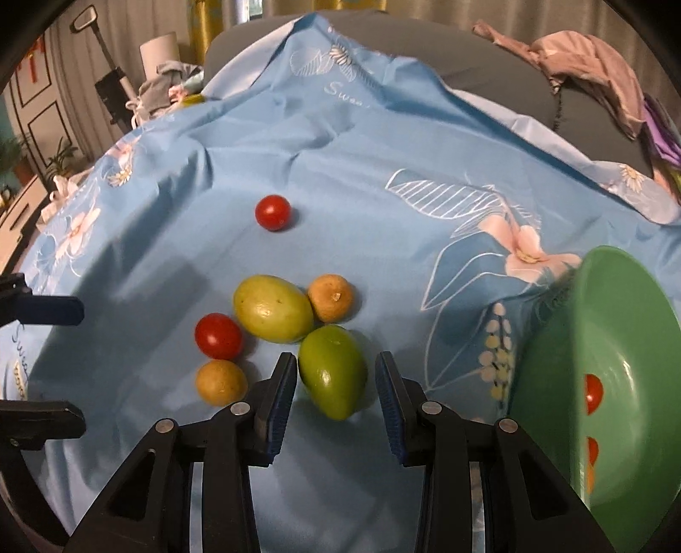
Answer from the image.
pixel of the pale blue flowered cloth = 383,141
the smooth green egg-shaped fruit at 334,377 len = 4 cm
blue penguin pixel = not visible
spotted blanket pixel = not in the image
